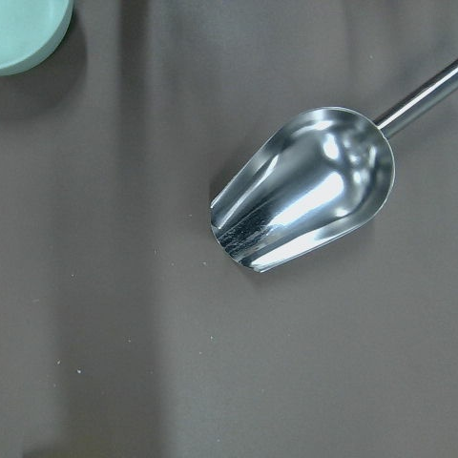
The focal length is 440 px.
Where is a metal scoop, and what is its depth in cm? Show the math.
Position in the image: (320, 178)
Edge pixels: (331, 108), (381, 207)
Span in the image = sqrt((381 - 331)^2 + (207 - 108)^2) = 111 px
True span ≈ 8.5 cm
Depth = focal length * true span / span in the image = 440 * 8.5 / 111 = 33.7 cm
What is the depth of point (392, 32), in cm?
37.6
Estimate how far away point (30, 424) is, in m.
0.38
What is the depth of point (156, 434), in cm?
37.7
